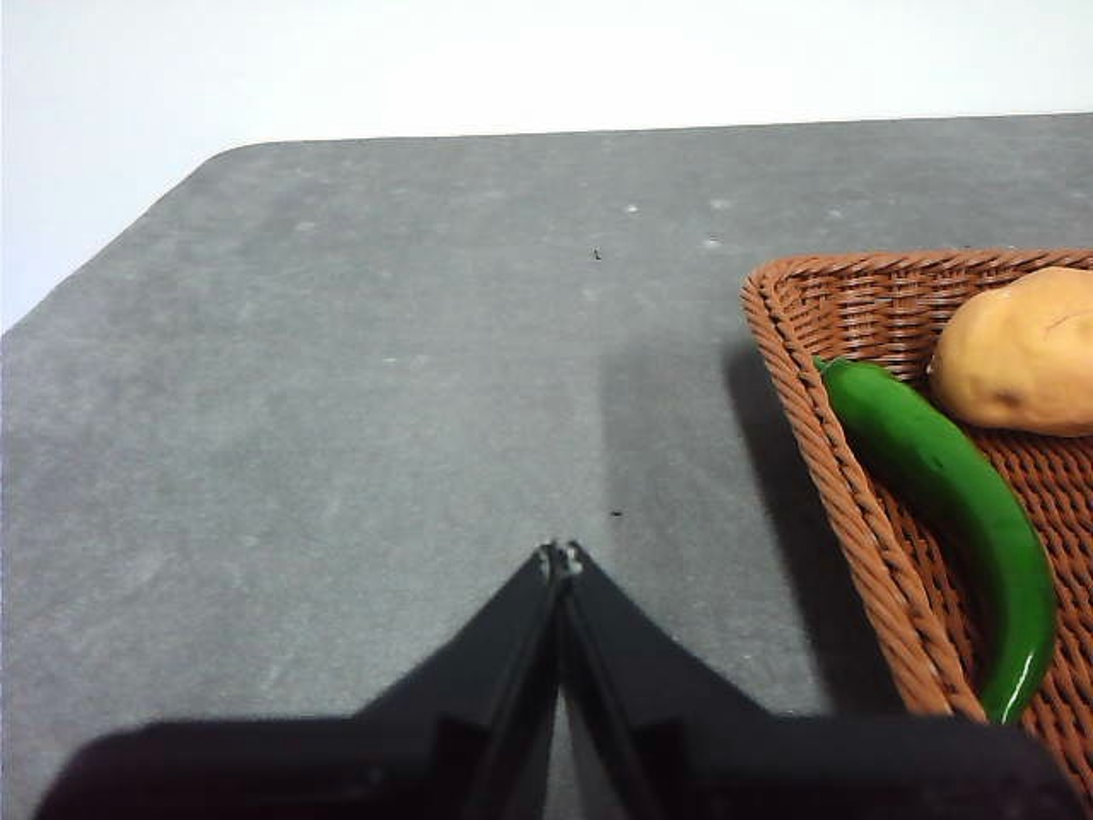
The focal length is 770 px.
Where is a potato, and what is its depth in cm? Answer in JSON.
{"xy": [1011, 366], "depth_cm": 28.4}
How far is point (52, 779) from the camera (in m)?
0.22
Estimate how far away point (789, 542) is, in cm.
28.8
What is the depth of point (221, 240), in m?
0.54
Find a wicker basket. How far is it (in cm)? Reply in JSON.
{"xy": [863, 306], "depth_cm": 34.2}
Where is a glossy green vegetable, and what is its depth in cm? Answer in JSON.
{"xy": [916, 451], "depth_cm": 27.1}
